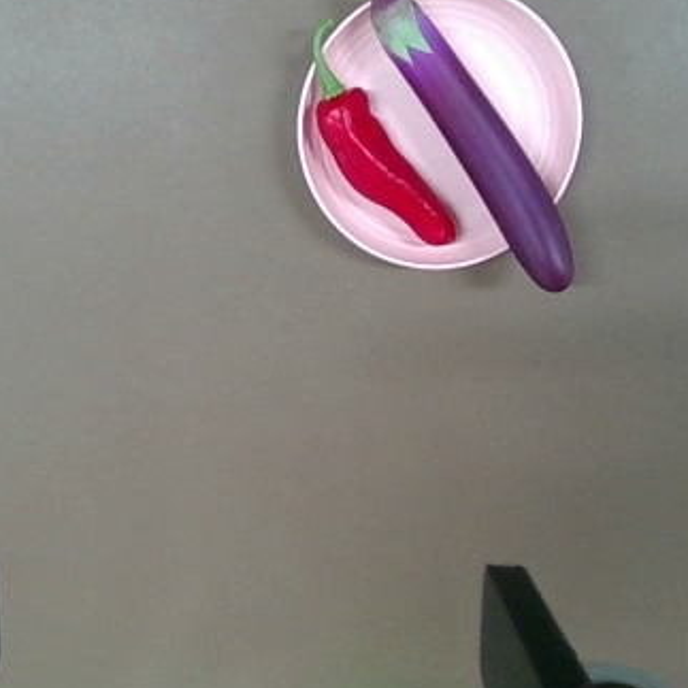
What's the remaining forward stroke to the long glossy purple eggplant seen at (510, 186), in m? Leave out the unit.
0.386
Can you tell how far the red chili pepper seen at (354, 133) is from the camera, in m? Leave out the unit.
0.560
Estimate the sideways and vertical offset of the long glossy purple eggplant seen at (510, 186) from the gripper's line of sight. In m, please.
right by 0.152, then up by 0.104
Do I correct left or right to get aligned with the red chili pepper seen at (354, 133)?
right
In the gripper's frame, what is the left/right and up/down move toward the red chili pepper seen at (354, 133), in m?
right by 0.052, then up by 0.141
